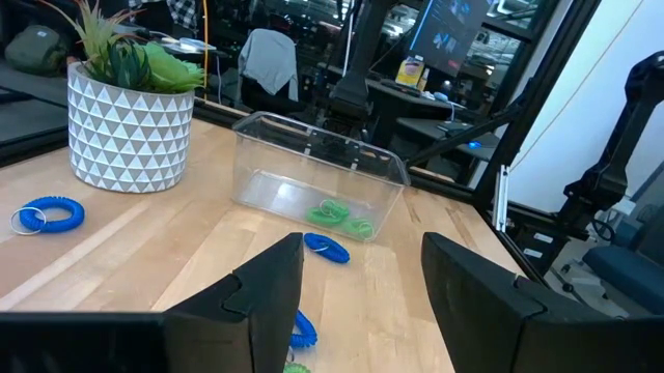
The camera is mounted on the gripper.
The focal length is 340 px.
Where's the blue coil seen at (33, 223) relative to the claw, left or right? left
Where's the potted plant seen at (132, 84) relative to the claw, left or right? left
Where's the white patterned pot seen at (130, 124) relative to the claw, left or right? left
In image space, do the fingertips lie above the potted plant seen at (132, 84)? no
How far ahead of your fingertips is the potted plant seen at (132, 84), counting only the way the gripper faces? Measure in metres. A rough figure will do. 0.28 metres
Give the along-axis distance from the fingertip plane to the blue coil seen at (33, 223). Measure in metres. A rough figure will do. 0.18 metres
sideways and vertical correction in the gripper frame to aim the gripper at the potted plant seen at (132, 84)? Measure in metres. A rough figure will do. 0.23 metres left and 0.04 metres up
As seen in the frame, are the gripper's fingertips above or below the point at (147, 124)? below
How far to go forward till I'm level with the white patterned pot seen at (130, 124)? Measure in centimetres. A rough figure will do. 27 centimetres
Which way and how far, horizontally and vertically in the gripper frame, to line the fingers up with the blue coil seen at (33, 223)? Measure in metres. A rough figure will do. 0.29 metres left and 0.08 metres down
